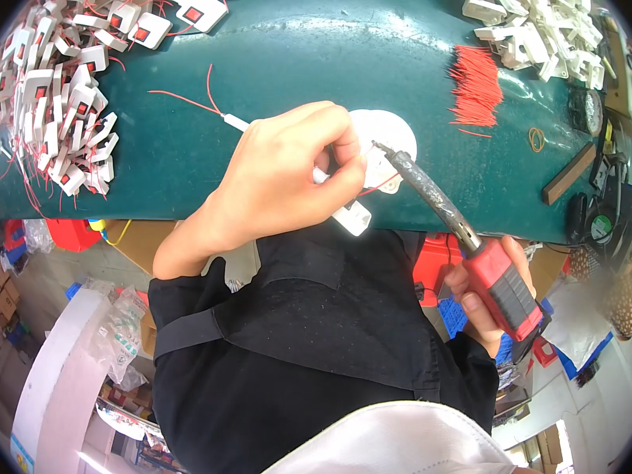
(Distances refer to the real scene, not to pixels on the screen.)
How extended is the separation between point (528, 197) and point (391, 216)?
0.791 feet

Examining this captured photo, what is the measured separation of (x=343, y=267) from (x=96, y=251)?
1738 mm

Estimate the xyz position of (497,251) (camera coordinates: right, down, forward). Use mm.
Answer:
(117, 9, 124)

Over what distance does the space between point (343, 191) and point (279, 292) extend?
0.148m

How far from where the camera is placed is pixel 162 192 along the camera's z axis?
0.859 ft

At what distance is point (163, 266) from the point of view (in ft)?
0.808

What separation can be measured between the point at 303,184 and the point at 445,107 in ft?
0.669

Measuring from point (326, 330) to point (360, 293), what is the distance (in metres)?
0.072

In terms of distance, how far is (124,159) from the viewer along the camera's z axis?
234mm

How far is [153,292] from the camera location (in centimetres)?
25.0

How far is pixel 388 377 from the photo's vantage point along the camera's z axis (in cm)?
18.9

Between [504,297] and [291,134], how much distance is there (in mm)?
167

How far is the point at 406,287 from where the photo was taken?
0.977 ft

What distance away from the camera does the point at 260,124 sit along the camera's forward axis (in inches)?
5.23

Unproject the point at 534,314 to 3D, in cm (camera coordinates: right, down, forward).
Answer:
(15.6, 5.5, 11.3)

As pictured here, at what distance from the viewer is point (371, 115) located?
0.170m

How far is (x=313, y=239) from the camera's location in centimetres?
37.9

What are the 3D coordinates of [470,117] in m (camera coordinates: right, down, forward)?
(0.180, -0.139, 0.215)
